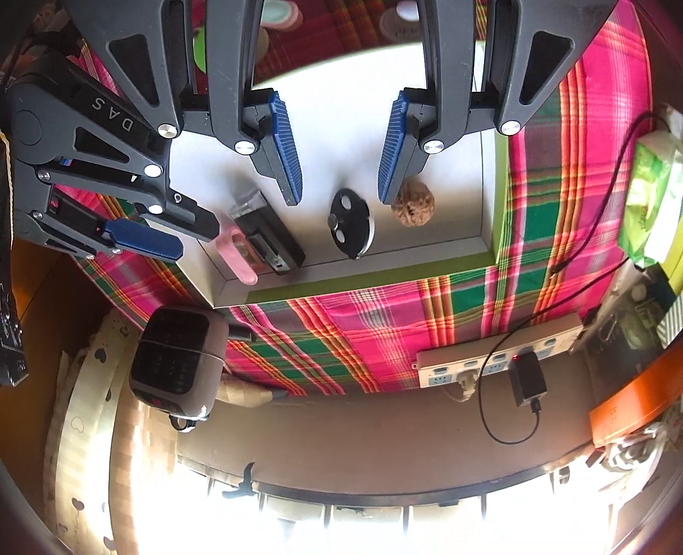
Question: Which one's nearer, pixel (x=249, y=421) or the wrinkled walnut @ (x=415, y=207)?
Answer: The wrinkled walnut @ (x=415, y=207)

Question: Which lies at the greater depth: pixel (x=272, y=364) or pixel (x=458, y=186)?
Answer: Pixel (x=272, y=364)

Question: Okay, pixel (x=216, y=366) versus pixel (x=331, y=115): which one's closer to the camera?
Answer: Pixel (x=331, y=115)

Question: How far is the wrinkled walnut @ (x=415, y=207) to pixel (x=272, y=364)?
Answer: 12.9 in

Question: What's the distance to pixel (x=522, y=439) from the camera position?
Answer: 11.7 in

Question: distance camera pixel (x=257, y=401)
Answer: 16.6 in

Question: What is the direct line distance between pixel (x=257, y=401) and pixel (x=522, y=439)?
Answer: 19.2 in

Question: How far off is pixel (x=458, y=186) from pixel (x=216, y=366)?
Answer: 10.8 in

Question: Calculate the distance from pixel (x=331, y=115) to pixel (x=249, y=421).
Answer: 22.3 in

